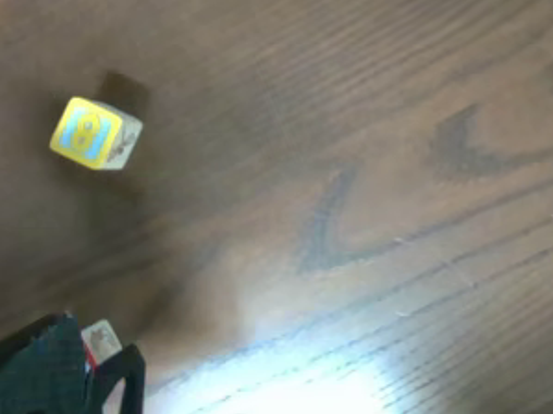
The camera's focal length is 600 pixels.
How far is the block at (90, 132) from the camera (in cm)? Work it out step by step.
Real size ≈ 3.8 cm
Endpoints: (62, 120), (131, 151)
Size in pixels = √((131 − 62)² + (151 − 120)²) = 76 px
Distance from the camera = focal length × real size / size in pixels = 600 × 3.8 / 76 = 30.0 cm
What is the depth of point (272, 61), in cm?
33.9
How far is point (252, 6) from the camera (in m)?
0.341
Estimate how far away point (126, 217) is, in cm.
33.6
